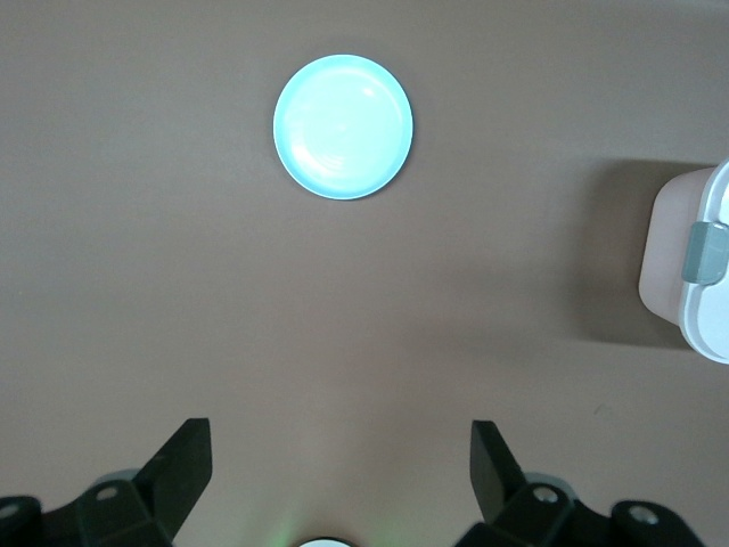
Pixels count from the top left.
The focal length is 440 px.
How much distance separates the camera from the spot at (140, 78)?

It's roughly 60.1cm from the lens.

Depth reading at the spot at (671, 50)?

It's roughly 57.0cm from the lens.

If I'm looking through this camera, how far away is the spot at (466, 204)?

The depth is 61.3cm.

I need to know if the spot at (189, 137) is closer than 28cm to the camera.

no

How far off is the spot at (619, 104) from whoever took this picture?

Somewhere near 58.4cm.

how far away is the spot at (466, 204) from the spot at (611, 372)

roughly 32.8cm

